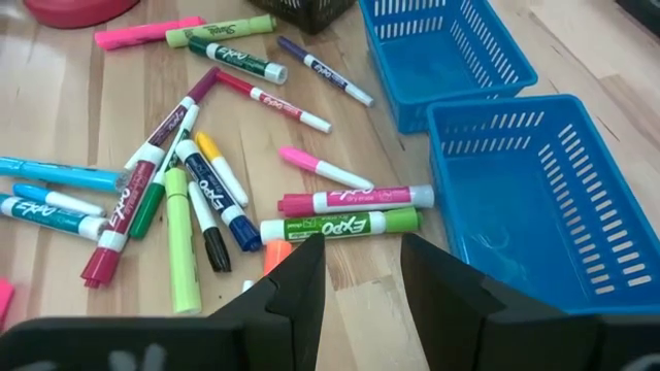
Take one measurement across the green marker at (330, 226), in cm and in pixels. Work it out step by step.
Physical span ≈ 11.8 cm
Edge pixels: (261, 232), (419, 219)
Span in pixels = √((419 - 261)² + (232 - 219)²) = 159 px
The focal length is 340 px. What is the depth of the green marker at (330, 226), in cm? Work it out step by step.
Distance = focal length · physical span / span in pixels = 340 · 11.8 / 159 = 25.2 cm
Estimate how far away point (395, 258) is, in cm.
25.0
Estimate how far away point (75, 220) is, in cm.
26.0
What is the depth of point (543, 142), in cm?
27.0
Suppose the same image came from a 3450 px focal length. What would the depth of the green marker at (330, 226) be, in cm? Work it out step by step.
Distance = focal length · physical span / span in pixels = 3450 · 11.8 / 159 = 256.0 cm
